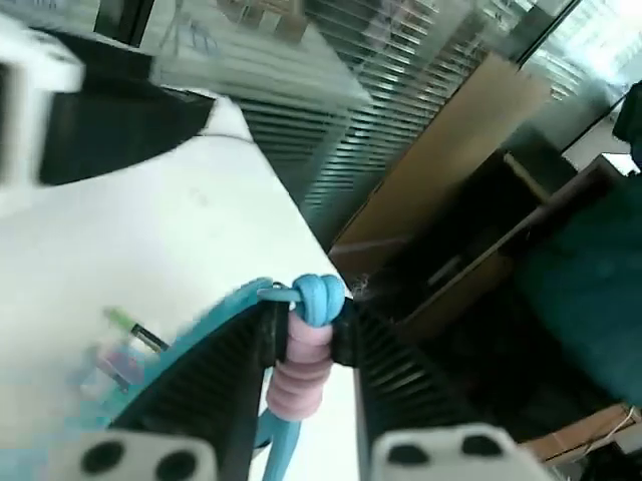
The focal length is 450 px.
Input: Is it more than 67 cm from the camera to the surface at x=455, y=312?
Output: yes
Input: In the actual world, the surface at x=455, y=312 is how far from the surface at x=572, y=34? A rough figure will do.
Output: The distance is about 85 cm.
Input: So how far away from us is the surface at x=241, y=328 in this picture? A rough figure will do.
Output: The camera is 12 cm from the surface at x=241, y=328.
